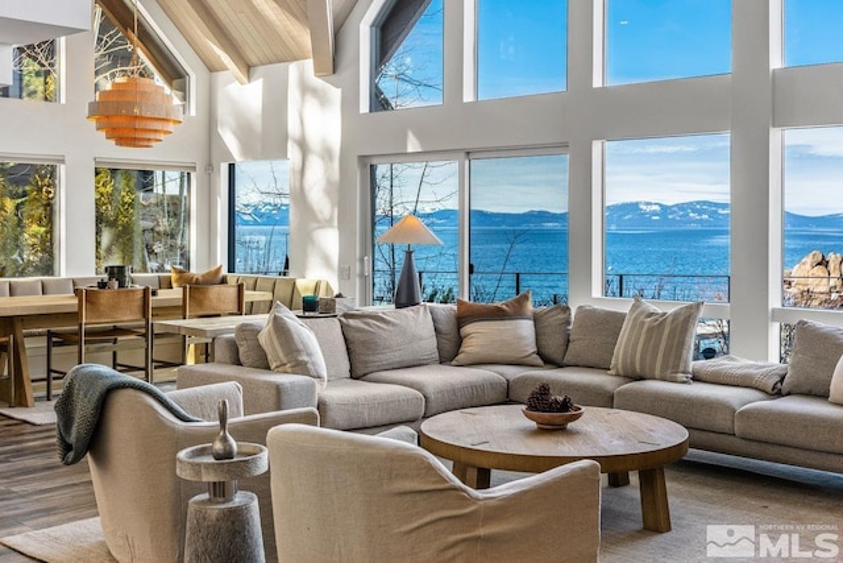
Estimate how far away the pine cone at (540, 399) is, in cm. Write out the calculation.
Edge pixels: (541, 383), (541, 412)
True span ≈ 13.2 cm
Span in the image = 412 - 383 = 29 px
Focal length ≈ 980 px
Depth = focal length * true span / span in the image = 980 * 13.2 / 29 = 446.1 cm
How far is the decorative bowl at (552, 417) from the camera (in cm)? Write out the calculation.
Edge pixels: (523, 414), (584, 412)
True span ≈ 27.4 cm
Span in the image = sqrt((584 - 523)^2 + (414 - 412)^2) = 61 px
Depth = focal length * true span / span in the image = 980 * 27.4 / 61 = 440.2 cm
